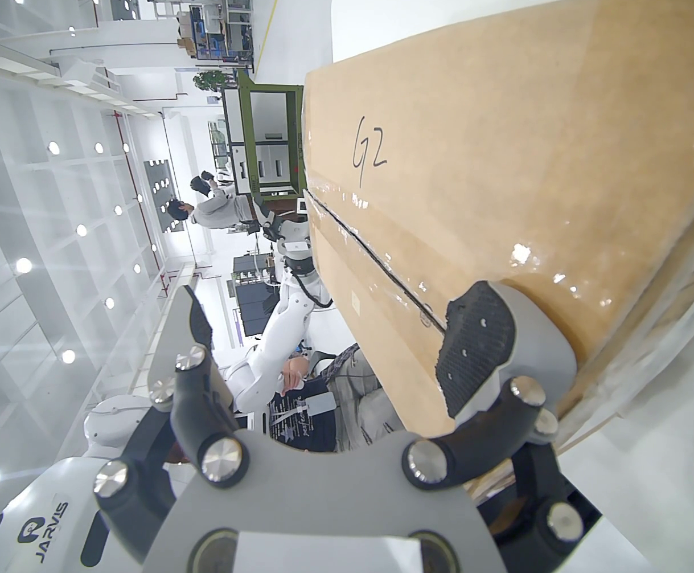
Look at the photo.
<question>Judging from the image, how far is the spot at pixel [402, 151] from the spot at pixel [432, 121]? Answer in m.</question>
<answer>My estimate is 0.028 m.</answer>
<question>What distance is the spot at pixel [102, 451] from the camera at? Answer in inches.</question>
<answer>Depth: 17.6 in.</answer>
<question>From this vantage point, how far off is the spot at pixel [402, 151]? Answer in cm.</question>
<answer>14.3 cm, roughly.</answer>
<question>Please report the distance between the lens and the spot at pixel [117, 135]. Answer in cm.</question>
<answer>Roughly 556.1 cm.</answer>
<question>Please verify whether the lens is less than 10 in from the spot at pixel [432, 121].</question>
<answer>Yes.</answer>
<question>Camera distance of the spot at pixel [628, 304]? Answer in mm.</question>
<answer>Close to 63 mm.</answer>
